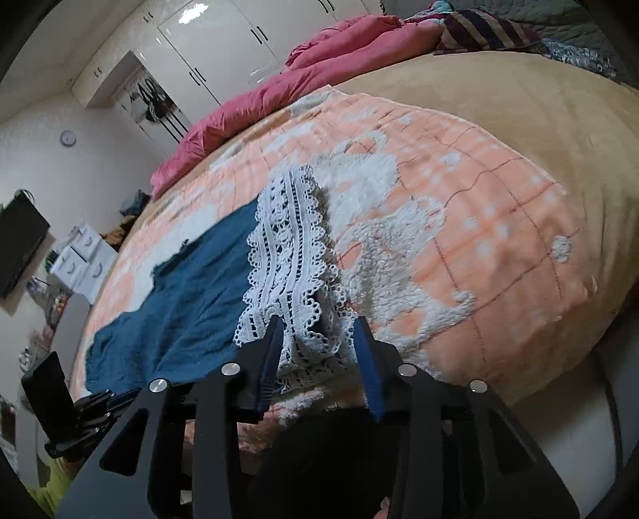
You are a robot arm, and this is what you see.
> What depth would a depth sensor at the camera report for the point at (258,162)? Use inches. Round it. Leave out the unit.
18
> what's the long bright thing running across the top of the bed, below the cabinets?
a bunched-up pink cloth or blanket
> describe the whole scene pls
A bedroom seen at a tilt, with a bed filling most of the view and fabrics spread over it, including a peach one with white patches and a dark blue piece with white lace trim. Two black gripper jaws reach in from the bottom. White cabinets line the wall at the top, and a dark screen and a small white drawer unit are on the left.
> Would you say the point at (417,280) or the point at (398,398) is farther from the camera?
point at (417,280)
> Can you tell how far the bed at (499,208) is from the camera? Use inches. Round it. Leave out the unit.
5
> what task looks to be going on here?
handling or folding fabric on a bed
